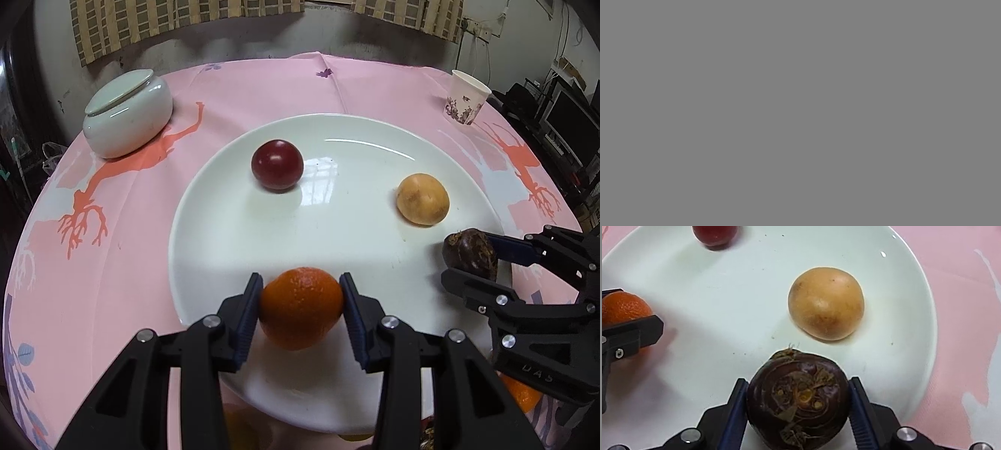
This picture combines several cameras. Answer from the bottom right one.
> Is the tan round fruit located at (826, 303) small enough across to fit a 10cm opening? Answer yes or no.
Yes
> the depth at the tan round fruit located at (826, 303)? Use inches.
Roughly 5.7in
